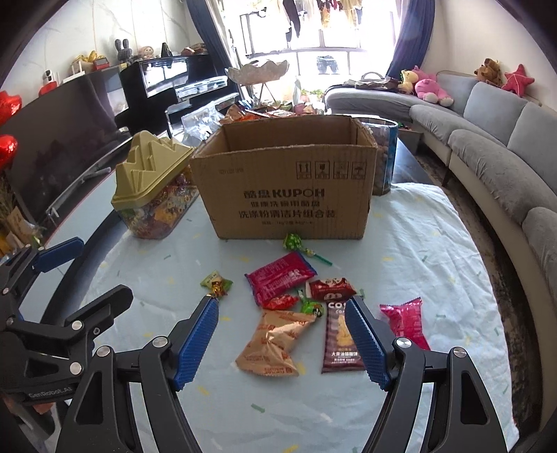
- Would the box @ (271,178) overhang the gripper more than the pink packet @ (283,274) does?
- yes
- Would a sleeve tailored to the box @ (271,178) be too loose on the pink packet @ (283,274)?
- yes
